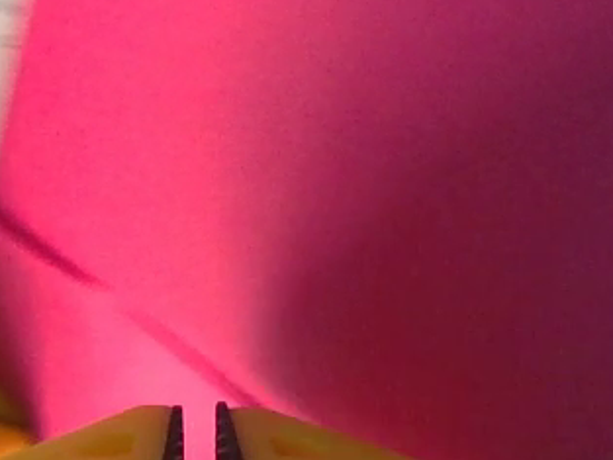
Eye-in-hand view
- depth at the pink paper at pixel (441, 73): 0.077 meters
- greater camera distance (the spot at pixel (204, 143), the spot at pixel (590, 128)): the spot at pixel (204, 143)
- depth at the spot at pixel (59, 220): 0.113 meters
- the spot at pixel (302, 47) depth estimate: 0.084 meters
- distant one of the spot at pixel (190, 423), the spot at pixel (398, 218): the spot at pixel (190, 423)
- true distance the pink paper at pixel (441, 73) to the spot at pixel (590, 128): 0.014 meters
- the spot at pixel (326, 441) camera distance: 0.081 meters
